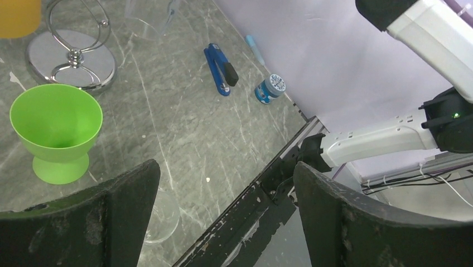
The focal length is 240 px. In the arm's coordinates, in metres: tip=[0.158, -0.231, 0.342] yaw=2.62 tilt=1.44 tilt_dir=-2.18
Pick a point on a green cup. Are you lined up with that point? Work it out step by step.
Green cup: pixel (56, 116)
Spot straight below the gripper: (124, 230)
Error right in the image ≈ -0.131 m
Error up in the image ≈ 0.115 m
Image right, in the arm's axes = (cos(yaw), sin(yaw)) = (cos(2.62), sin(2.62)) = (-0.867, 0.498)
Image up, in the arm's axes = (-sin(yaw), cos(yaw)) = (-0.498, -0.867)
Move = error right × image right + error up × image up = -0.131 × (-0.867, 0.498) + 0.115 × (-0.498, -0.867) = (0.056, -0.165) m
Goal = tip + move = (0.158, -0.231) + (0.056, -0.165) = (0.214, -0.396) m
Distance to move = √(0.056² + (-0.165)²) = 0.174 m
Lined up (within 0.02 m)? 0.174 ≥ 0.02, so no
